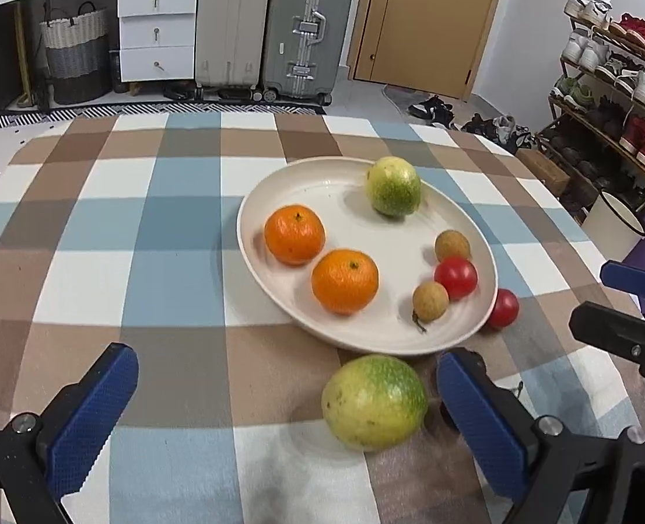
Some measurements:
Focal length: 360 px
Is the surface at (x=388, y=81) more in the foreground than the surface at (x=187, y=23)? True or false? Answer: False
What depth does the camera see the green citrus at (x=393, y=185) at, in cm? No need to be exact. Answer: In this image, the depth of the green citrus at (x=393, y=185) is roughly 31cm.
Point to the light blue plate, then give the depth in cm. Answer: No light blue plate in view, so I can't say.
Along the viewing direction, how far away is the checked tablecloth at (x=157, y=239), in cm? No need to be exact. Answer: Measured from the camera, the checked tablecloth at (x=157, y=239) is 27cm away.
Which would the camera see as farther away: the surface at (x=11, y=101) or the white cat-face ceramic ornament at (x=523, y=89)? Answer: I can't answer that: there isn't a white cat-face ceramic ornament in the photo.
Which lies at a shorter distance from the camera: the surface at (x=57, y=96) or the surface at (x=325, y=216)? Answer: Out of the surface at (x=57, y=96) and the surface at (x=325, y=216), closest to the camera is the surface at (x=325, y=216).
